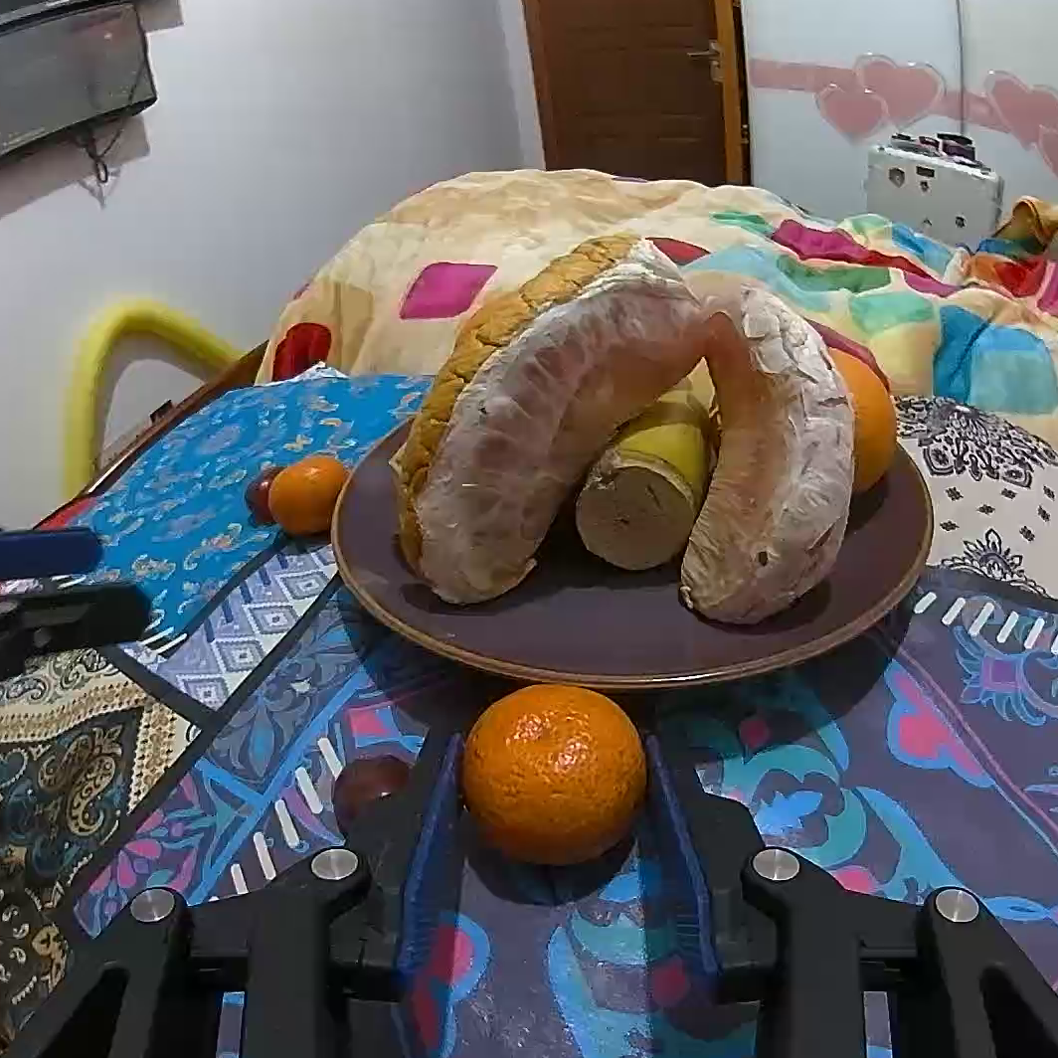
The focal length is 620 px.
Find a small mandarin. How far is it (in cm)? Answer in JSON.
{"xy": [555, 773], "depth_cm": 10.6}
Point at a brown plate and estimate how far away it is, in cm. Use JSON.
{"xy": [624, 650], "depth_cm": 14.3}
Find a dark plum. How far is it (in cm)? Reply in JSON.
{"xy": [367, 783], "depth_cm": 12.6}
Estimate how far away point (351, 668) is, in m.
0.166
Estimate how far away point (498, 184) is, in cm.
66.1
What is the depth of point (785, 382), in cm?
13.3
